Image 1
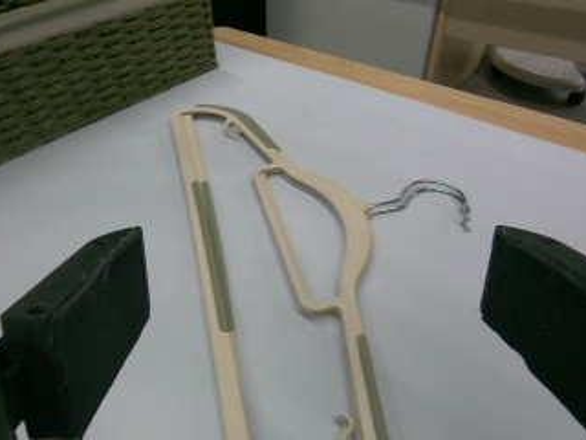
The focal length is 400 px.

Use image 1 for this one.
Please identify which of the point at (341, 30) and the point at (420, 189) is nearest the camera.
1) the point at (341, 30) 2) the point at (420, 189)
2
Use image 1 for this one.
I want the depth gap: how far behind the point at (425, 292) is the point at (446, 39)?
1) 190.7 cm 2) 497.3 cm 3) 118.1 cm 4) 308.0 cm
3
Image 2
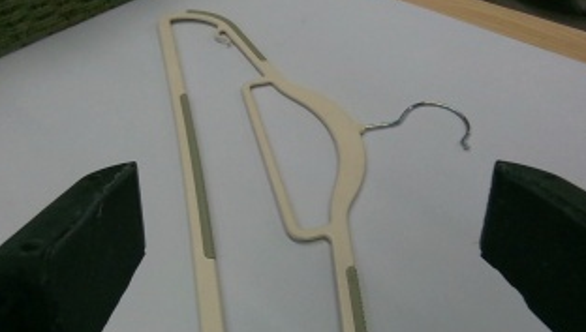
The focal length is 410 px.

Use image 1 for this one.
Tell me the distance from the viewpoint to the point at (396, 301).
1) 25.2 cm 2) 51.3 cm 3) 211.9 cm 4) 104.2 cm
1
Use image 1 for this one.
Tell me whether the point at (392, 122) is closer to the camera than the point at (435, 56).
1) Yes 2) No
1
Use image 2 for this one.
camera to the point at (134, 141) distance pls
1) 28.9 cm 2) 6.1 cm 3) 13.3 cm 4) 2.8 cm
1
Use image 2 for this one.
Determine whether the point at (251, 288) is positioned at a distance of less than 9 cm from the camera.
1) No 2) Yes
1
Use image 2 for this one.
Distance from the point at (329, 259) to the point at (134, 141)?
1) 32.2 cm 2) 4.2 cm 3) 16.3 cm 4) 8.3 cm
3
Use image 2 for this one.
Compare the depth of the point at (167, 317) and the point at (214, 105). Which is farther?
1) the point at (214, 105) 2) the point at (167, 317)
1
